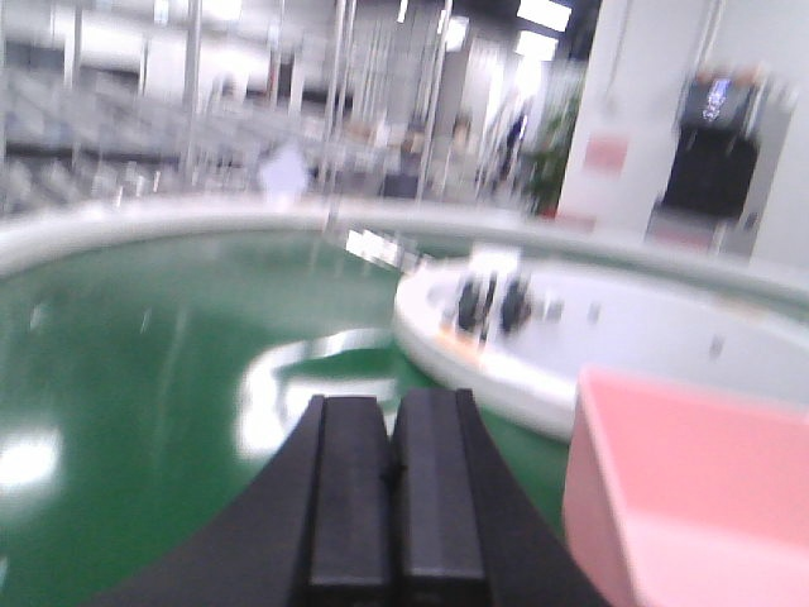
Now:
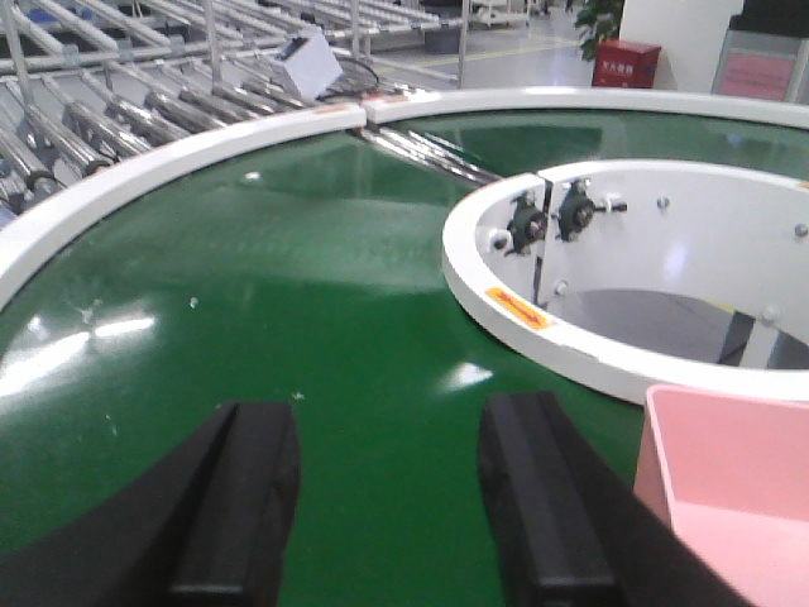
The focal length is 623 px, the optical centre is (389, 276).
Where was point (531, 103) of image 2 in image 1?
[479, 229]
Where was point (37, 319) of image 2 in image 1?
out of view
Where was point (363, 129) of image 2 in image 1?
[324, 231]
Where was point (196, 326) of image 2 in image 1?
[143, 345]
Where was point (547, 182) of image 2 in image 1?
[493, 272]
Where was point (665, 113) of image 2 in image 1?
[598, 251]
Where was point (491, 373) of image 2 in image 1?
hidden
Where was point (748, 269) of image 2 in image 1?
[672, 380]
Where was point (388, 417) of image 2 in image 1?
hidden
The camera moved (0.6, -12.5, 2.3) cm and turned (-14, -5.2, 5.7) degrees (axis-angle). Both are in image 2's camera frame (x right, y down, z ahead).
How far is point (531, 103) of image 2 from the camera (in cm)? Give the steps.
In image 1: (479, 229)
Lens distortion: small
Corrected for the turn = (479, 229) rotated by (14, 5.2, -5.7) degrees = (531, 55)
Disparity in y = 55 - 103 = -48 px
Pixels from centre = 55 - 276 = -221 px
Depth = (focal length * move down - pixels from centre * move ahead) / disparity = (623 * (-12.5) - (-221) * 2.3) / (-48) = (-7787.5 - (-508.3)) / (-48) = -7279.2 / (-48) = 151.7 cm
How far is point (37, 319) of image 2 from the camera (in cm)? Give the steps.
In image 1: out of view, so can't triangulate
Depth by eye: about 68.3 cm
